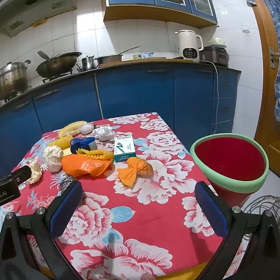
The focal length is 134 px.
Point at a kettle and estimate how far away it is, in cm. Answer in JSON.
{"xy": [190, 44], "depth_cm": 75.0}
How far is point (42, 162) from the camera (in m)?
0.327
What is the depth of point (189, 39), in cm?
73.2
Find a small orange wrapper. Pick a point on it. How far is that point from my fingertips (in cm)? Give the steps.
Where the fingertips would meet: at (140, 180), depth ≈ 12.9 cm
Small orange wrapper: at (136, 171), depth ≈ 24.7 cm
Ahead = object depth − fingertip depth = 24.7 − 12.9 = 11.8 cm
Right of the fingertips ≈ -0.7 cm
Down from the fingertips ≈ 1.6 cm
Straight-line distance = √(ahead² + right² + down²) = √(11.8² + (-0.7)² + 1.6²) = 11.9 cm
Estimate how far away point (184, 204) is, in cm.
18.6
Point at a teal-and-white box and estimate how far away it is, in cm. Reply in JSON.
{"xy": [124, 148], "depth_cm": 31.2}
